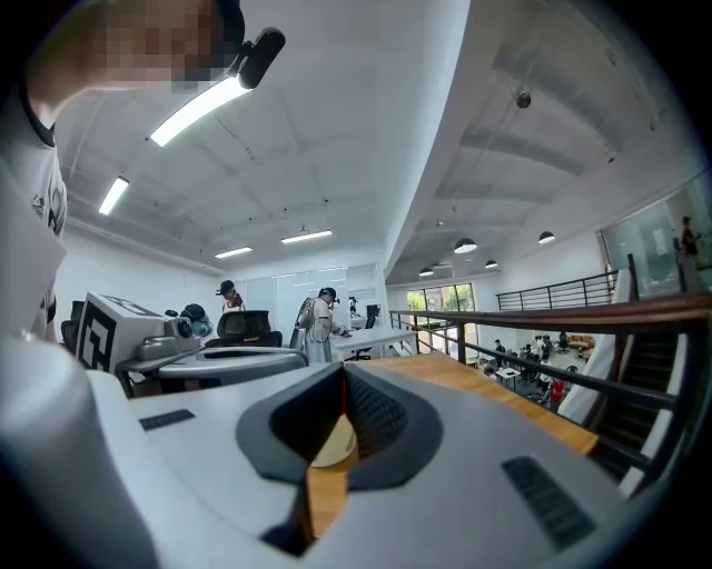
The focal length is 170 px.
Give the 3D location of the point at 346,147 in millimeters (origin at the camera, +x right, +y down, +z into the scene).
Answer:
(5, -2255, 2327)

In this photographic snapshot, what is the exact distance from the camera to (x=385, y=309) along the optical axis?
422.0cm

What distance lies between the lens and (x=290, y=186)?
3043 millimetres

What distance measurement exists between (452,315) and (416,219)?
51.07 inches

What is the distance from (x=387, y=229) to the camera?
3.323 m

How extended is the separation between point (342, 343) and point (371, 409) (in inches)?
69.55

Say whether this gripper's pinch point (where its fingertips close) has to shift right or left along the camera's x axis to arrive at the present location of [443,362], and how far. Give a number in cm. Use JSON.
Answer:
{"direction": "right", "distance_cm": 53.0}

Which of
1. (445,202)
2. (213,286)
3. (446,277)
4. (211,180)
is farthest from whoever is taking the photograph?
(446,277)

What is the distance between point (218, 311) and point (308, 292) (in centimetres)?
311.9

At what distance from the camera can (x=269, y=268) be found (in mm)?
4867

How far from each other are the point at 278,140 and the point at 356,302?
4.153 meters

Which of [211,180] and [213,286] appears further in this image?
[213,286]

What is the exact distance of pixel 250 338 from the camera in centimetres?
86.2

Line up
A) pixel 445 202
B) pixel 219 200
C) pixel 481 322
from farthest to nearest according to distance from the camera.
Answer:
pixel 445 202 → pixel 219 200 → pixel 481 322

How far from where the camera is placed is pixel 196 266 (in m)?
3.926

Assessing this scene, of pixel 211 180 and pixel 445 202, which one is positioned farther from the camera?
pixel 445 202

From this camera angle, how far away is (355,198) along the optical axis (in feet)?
11.847

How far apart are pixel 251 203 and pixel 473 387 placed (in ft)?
14.517

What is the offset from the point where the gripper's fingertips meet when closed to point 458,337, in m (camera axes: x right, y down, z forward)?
(0.848, 0.349, 0.980)

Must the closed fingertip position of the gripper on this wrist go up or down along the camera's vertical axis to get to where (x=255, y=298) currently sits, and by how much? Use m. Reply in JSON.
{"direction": "down", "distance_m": 0.395}

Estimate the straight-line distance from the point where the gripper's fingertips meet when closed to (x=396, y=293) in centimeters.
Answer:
594.5

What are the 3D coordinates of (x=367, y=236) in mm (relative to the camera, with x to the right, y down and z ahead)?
(610, -1360, 4679)

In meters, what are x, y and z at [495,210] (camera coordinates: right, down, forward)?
(4.268, -2.091, 3.644)

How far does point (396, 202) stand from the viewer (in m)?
2.224

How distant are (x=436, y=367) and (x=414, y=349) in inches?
47.91

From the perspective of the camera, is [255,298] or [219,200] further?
[255,298]

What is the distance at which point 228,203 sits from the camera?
3.122 meters
